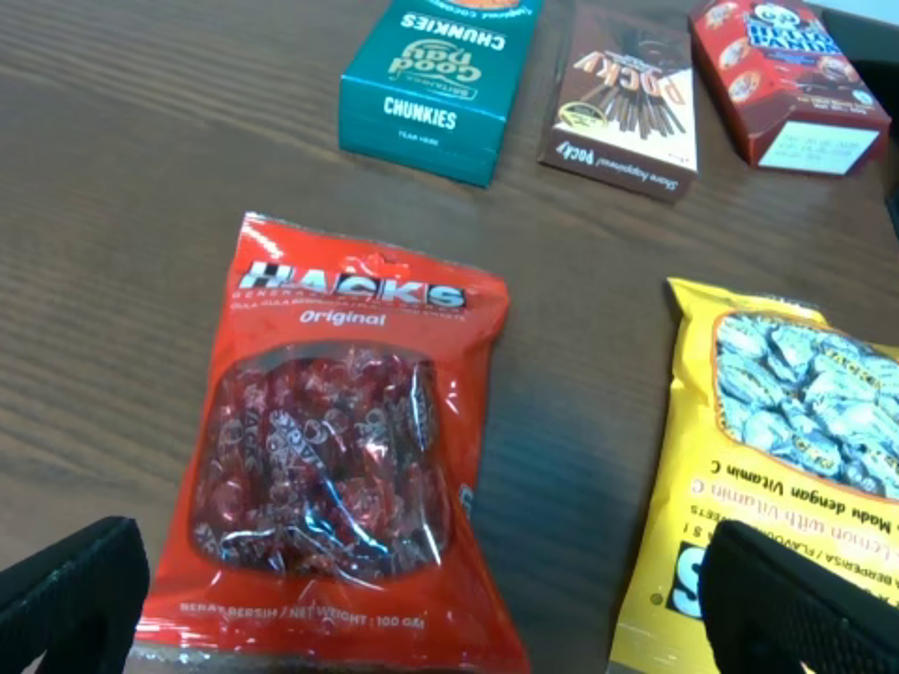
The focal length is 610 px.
closest to fingertips? the yellow snack bag at (x=791, y=457) / the teal coconut cookie carton at (x=427, y=85)
Answer: The yellow snack bag, it's closer.
